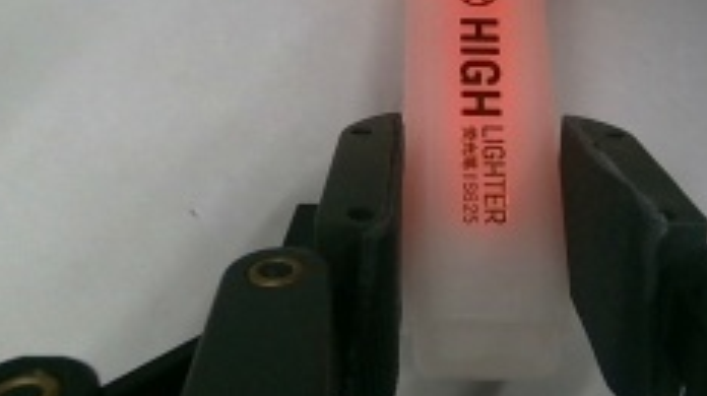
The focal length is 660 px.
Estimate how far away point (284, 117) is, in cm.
12.6
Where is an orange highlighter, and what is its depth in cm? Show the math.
Location: (483, 190)
Opposite edges: (406, 89), (550, 89)
Size in the image = 550 - 406 = 144 px
Real size: about 2.2 cm
Depth = focal length * real size / size in the image = 660 * 2.2 / 144 = 10.1 cm
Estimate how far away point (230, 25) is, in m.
0.133
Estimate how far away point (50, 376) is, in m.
0.061
